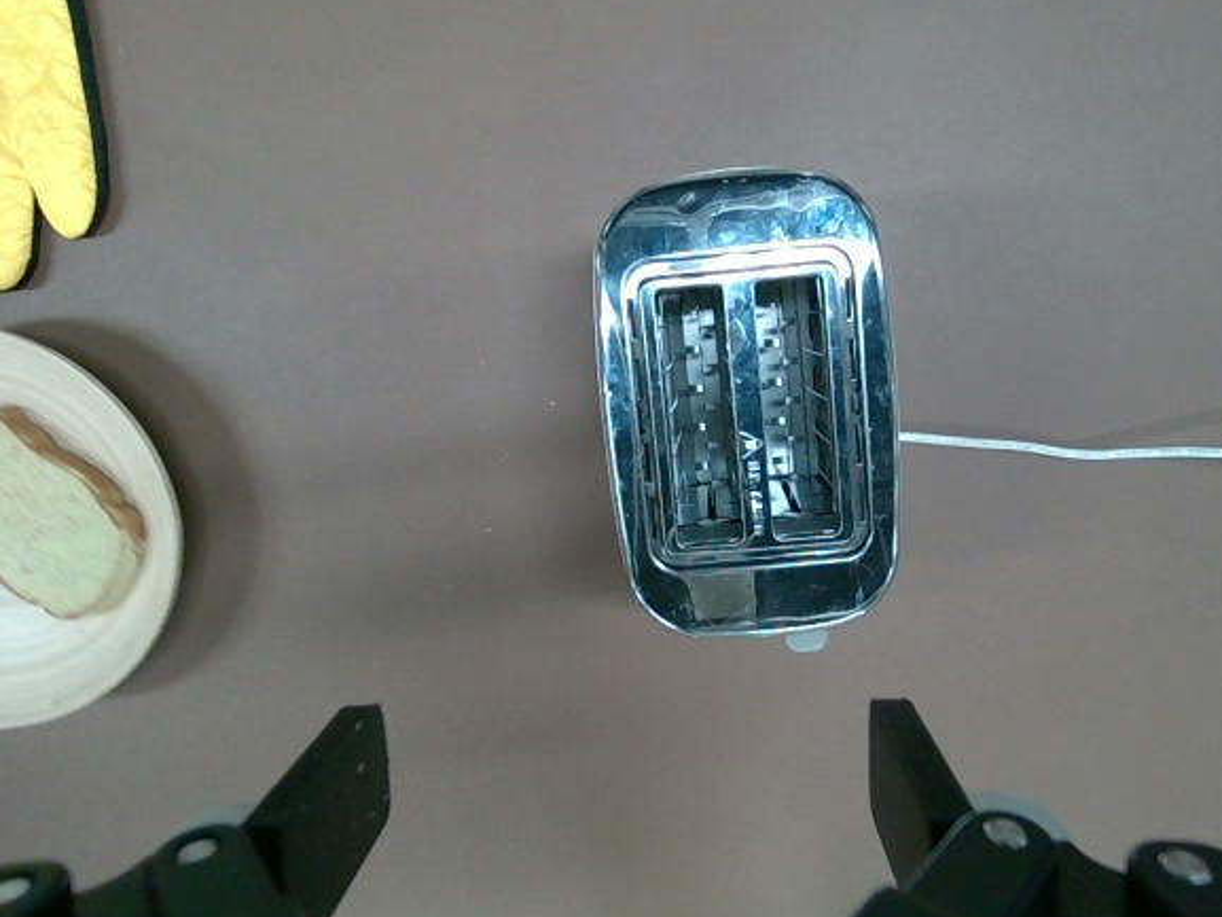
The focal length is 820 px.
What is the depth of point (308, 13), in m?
0.589
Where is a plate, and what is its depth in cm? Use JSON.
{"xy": [66, 651], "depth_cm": 63.4}
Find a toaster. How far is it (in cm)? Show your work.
Location: (744, 426)
Endpoints: (727, 172), (770, 634)
Size in the image = √((770 - 727)² + (634 - 172)²) = 464 px
Actual size ≈ 24.8 cm
Depth = focal length × actual size / size in the image = 820 × 24.8 / 464 = 43.8 cm
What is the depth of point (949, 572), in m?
0.627
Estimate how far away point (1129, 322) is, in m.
0.598
